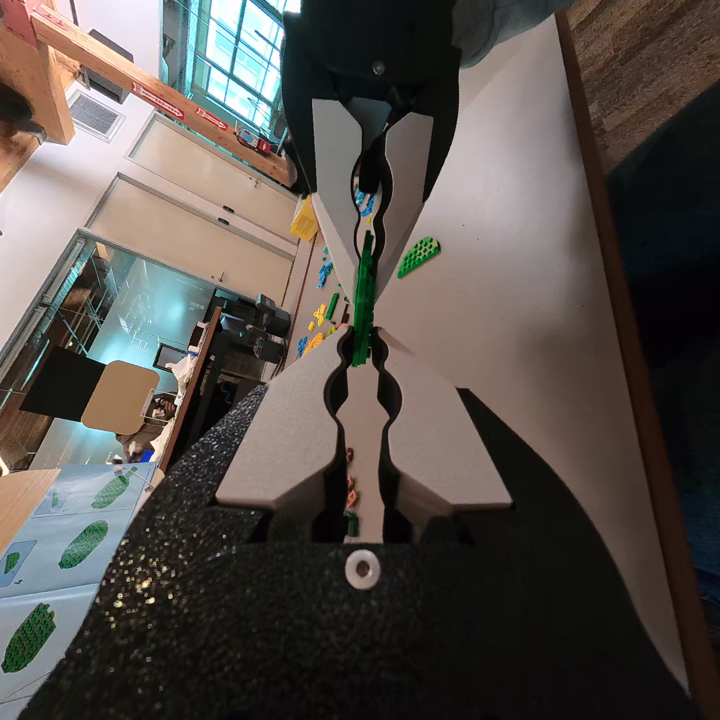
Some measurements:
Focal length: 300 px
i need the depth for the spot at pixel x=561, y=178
8.1 inches.
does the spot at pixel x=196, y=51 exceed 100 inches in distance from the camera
Yes.
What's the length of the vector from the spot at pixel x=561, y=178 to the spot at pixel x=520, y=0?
4.5 inches.
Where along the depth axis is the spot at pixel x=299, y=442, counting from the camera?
3.0 inches.
